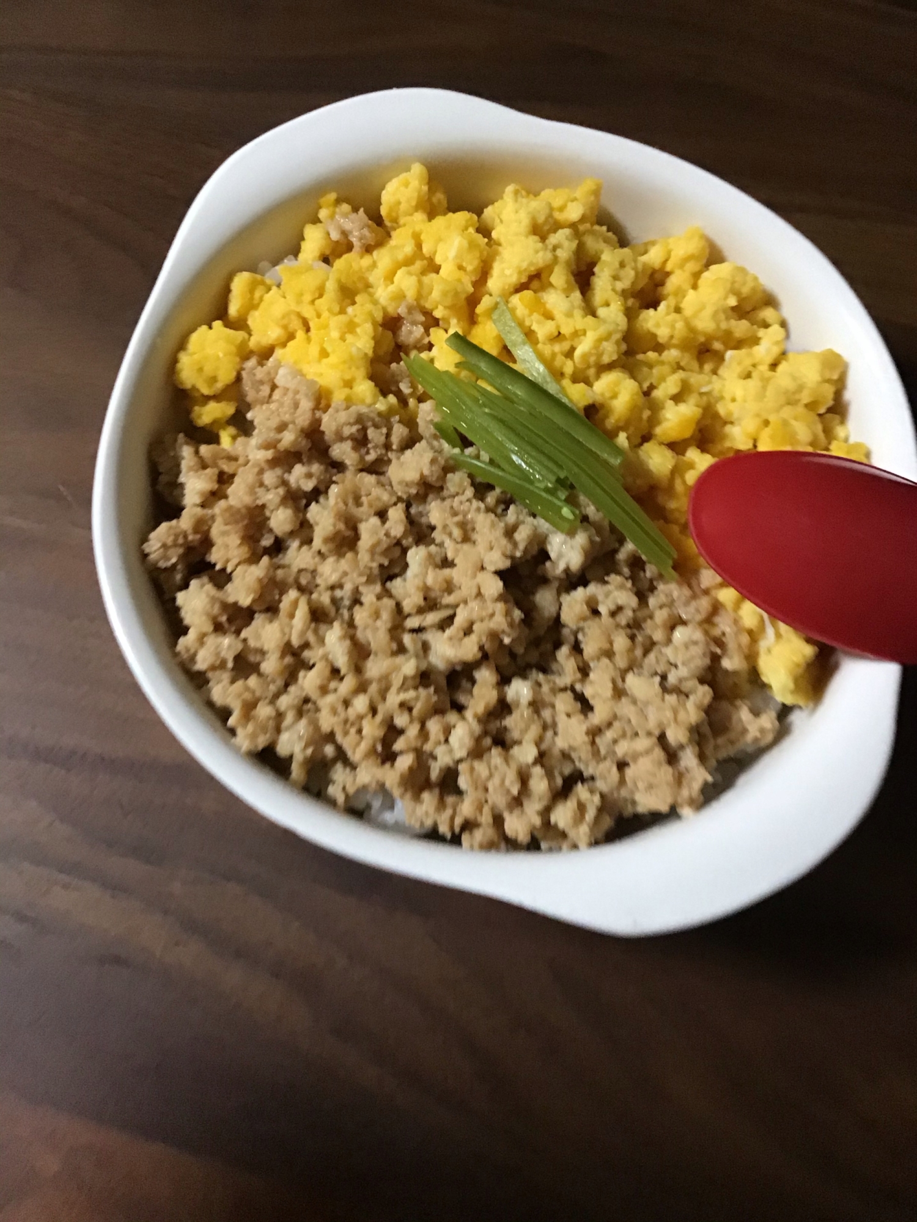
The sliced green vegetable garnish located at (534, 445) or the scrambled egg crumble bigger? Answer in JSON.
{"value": "scrambled egg crumble"}
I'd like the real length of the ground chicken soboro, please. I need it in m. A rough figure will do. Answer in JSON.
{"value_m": 0.10}
